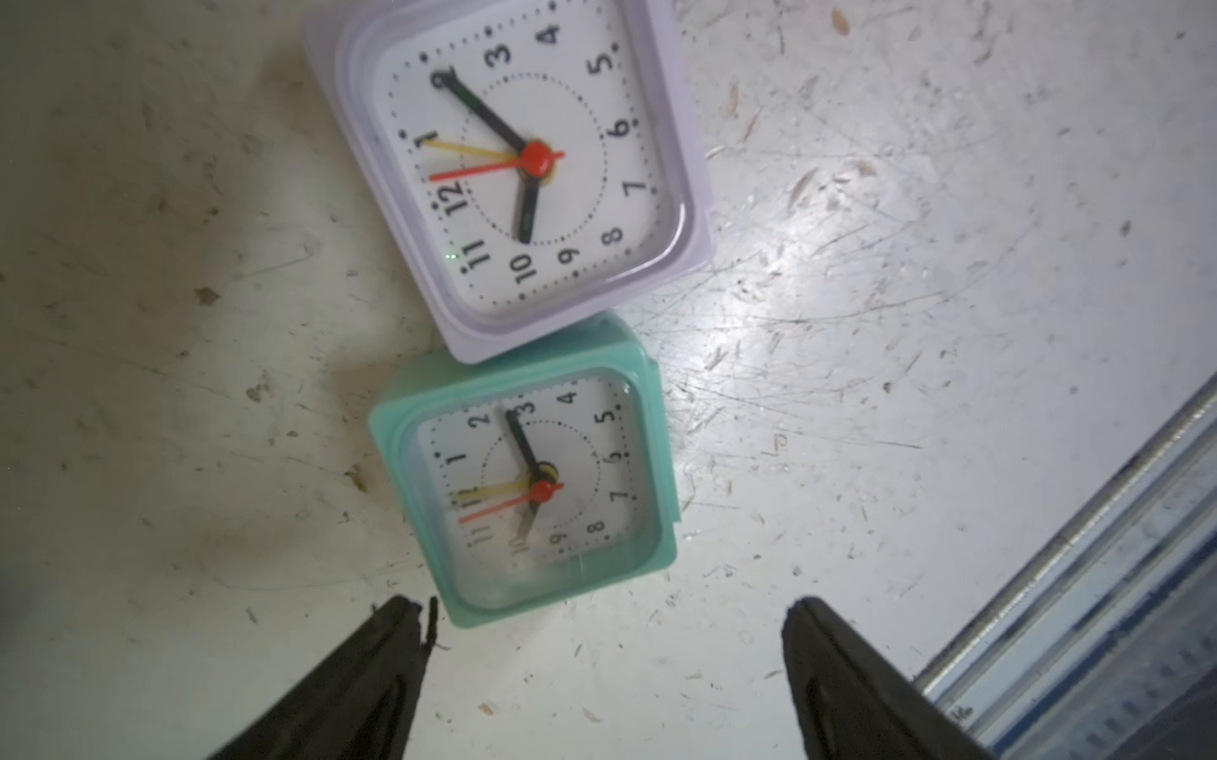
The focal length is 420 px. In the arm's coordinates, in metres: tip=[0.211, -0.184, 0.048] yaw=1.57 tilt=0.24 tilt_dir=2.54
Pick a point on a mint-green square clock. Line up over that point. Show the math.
Mint-green square clock: at (527, 486)
Where the gripper would land: (599, 574)
Offset right in the picture ≈ -0.017 m
Offset up in the picture ≈ 0.025 m
Picture right, in the arm's axes = (cos(yaw), sin(yaw)) = (cos(1.57), sin(1.57)) = (0.001, 1.000)
Picture up, in the arm's axes = (-sin(yaw), cos(yaw)) = (-1.000, 0.001)
Move = offset right × picture right + offset up × picture up = -0.017 × (0.001, 1.000) + 0.025 × (-1.000, 0.001) = (-0.025, -0.017) m
Target = tip + move = (0.211, -0.184) + (-0.025, -0.017) = (0.186, -0.201) m
Length of the move = √((-0.025)² + (-0.017)²) = 0.030 m
Lined up before the move (within 0.02 m)? 0.030 ≥ 0.02, so no
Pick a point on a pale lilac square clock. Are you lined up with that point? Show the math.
Pale lilac square clock: at (520, 171)
Where the gripper would land: (599, 574)
Offset right in the picture ≈ -0.014 m
Offset up in the picture ≈ 0.088 m
Picture right, in the arm's axes = (cos(yaw), sin(yaw)) = (cos(1.57), sin(1.57)) = (0.001, 1.000)
Picture up, in the arm's axes = (-sin(yaw), cos(yaw)) = (-1.000, 0.001)
Move = offset right × picture right + offset up × picture up = -0.014 × (0.001, 1.000) + 0.088 × (-1.000, 0.001) = (-0.088, -0.014) m
Target = tip + move = (0.211, -0.184) + (-0.088, -0.014) = (0.123, -0.198) m
Length of the move = √((-0.088)² + (-0.014)²) = 0.089 m
Lined up (within 0.02 m)? 0.089 ≥ 0.02, so no
